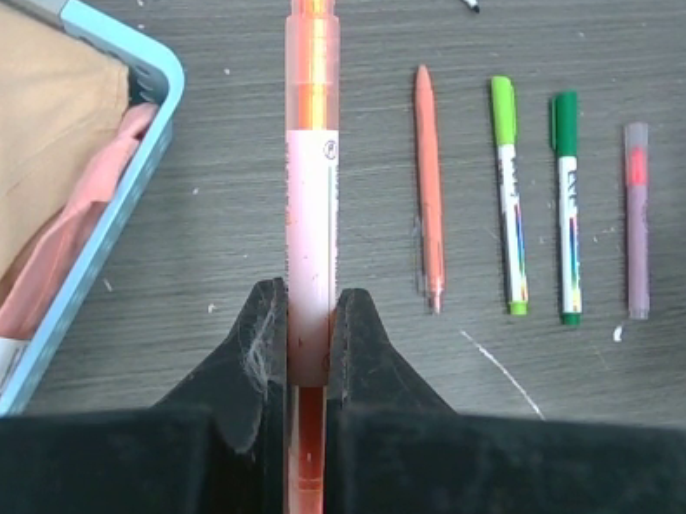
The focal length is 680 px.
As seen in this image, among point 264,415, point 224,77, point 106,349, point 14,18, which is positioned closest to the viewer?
point 264,415

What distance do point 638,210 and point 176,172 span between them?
27.2cm

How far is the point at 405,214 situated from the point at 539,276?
0.288 ft

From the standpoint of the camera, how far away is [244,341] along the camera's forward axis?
0.355 feet

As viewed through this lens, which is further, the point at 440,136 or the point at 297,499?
the point at 440,136

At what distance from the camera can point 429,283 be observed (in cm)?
38.9

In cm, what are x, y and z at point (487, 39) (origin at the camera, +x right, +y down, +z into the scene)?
(8.9, -13.5, 41.7)

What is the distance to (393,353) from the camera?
10.5 cm

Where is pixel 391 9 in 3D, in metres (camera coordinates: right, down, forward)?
(0.030, -0.151, 0.408)

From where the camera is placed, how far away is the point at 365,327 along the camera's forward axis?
0.116 m

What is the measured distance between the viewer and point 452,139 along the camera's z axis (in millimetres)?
406

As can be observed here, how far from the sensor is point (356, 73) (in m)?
0.400

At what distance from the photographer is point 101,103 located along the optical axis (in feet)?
1.004

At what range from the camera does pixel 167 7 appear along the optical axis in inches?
15.11

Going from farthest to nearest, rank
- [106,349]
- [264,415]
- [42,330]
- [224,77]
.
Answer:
[224,77]
[106,349]
[42,330]
[264,415]

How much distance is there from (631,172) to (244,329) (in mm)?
363

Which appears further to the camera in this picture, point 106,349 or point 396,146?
point 396,146

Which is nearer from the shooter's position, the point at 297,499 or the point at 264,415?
the point at 264,415

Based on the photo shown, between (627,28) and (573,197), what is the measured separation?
124 mm

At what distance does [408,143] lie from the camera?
0.401 meters

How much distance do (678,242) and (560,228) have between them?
0.078 meters

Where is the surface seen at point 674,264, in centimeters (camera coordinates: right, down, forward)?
(20.2, 0.4, 42.2)

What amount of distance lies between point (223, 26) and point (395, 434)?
1.271ft
